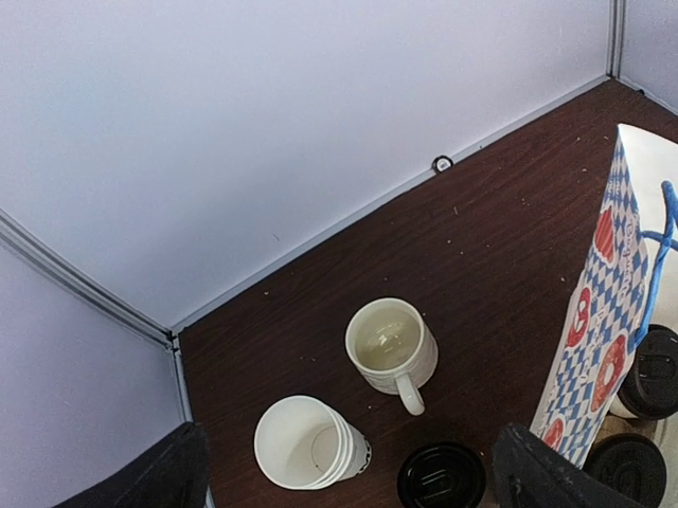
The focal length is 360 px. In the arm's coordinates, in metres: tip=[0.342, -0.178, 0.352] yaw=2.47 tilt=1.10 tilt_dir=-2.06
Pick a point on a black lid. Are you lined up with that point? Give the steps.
Black lid: pixel (441, 475)
Spot straight below the gripper: (446, 477)
Offset right in the image ≈ -0.005 m
Offset up in the image ≈ 0.003 m
Image right, in the arm's axes = (cos(yaw), sin(yaw)) = (cos(2.47), sin(2.47)) = (-0.783, 0.622)
Image up, in the arm's axes = (-sin(yaw), cos(yaw)) = (-0.622, -0.783)
Move = offset right × image right + offset up × image up = -0.005 × (-0.783, 0.622) + 0.003 × (-0.622, -0.783) = (0.002, -0.005) m
New position = tip + move = (0.342, -0.178) + (0.002, -0.005) = (0.344, -0.183) m
Distance to move = √(0.002² + (-0.005)²) = 0.005 m
Lined up (within 0.02 m)? 0.005 < 0.02, so yes
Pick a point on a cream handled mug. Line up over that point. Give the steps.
Cream handled mug: pixel (392, 348)
Spot straight below the gripper: (446, 477)
Offset right in the image ≈ -0.059 m
Offset up in the image ≈ 0.172 m
Image right, in the arm's axes = (cos(yaw), sin(yaw)) = (cos(2.47), sin(2.47)) = (-0.783, 0.622)
Image up, in the arm's axes = (-sin(yaw), cos(yaw)) = (-0.622, -0.783)
Move = offset right × image right + offset up × image up = -0.059 × (-0.783, 0.622) + 0.172 × (-0.622, -0.783) = (-0.061, -0.171) m
New position = tip + move = (0.342, -0.178) + (-0.061, -0.171) = (0.281, -0.349) m
Distance to move = √((-0.061)² + (-0.171)²) = 0.182 m
Lined up before moving (within 0.02 m)? 0.182 ≥ 0.02, so no
